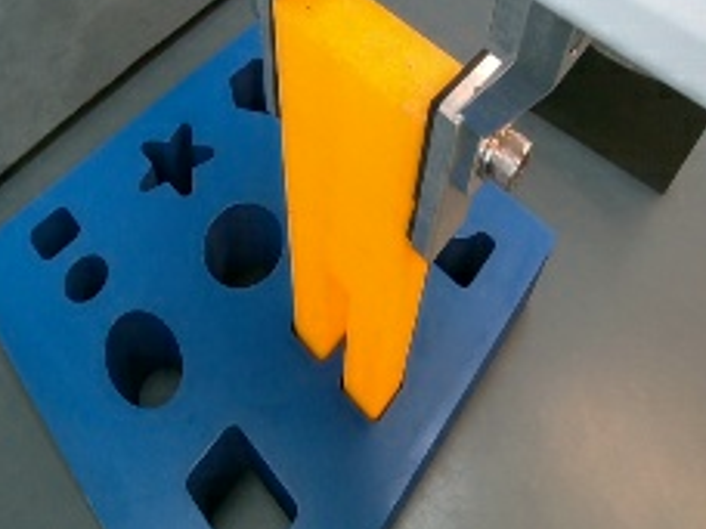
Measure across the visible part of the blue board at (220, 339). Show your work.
Actual size ≈ 23.7 cm
Endpoints: (22, 210), (418, 469)
Size in the image = sqrt((418 - 22)^2 + (469 - 210)^2) = 473 px
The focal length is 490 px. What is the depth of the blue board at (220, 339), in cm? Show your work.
Depth = focal length * actual size / size in the image = 490 * 23.7 / 473 = 24.6 cm
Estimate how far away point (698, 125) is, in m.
0.299
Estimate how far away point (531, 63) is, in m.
0.095
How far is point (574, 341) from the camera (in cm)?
28.6
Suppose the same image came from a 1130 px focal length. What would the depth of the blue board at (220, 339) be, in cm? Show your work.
Depth = focal length * actual size / size in the image = 1130 * 23.7 / 473 = 56.6 cm
